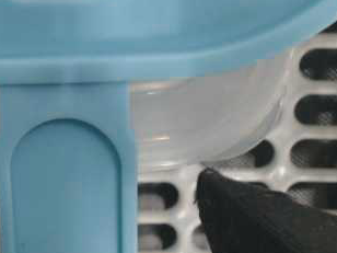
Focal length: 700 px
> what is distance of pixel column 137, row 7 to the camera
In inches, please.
4.7 in
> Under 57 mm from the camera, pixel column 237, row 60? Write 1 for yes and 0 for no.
0
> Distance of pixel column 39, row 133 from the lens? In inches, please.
4.8 in
